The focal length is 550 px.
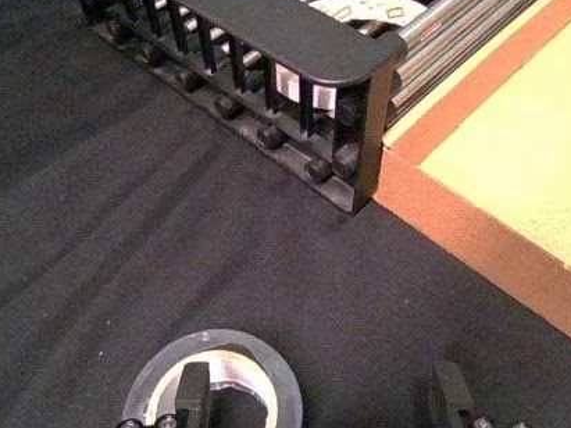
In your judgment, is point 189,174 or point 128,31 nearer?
point 189,174

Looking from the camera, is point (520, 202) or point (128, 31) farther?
point (128, 31)

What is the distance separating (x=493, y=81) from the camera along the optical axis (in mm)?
284

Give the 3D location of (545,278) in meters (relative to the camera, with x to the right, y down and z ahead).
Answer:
(0.098, 0.024, 0.203)

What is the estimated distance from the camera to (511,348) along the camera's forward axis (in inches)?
8.33

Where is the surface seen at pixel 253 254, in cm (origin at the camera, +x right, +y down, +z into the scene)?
(-1.4, 1.8, 24.3)

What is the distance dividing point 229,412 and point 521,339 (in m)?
0.12

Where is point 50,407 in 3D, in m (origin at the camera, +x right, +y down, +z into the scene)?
(-0.088, 0.073, 0.207)

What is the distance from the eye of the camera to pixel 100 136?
0.29 meters

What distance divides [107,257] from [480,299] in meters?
0.16

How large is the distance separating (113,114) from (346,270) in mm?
157

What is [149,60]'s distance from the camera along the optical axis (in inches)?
12.40

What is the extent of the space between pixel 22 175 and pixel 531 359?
24.9cm

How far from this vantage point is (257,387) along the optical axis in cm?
19.3

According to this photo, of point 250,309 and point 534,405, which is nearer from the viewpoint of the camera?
point 534,405

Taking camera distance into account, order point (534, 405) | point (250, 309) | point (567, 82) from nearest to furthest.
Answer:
1. point (534, 405)
2. point (250, 309)
3. point (567, 82)

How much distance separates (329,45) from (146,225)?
0.12m

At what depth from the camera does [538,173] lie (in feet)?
0.86

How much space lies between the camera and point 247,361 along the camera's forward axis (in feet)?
0.62

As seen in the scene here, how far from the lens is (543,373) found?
0.672ft

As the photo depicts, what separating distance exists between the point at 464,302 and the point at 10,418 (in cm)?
18.2

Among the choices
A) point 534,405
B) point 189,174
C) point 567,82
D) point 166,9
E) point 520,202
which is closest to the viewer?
point 534,405

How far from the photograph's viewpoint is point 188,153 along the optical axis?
281 mm
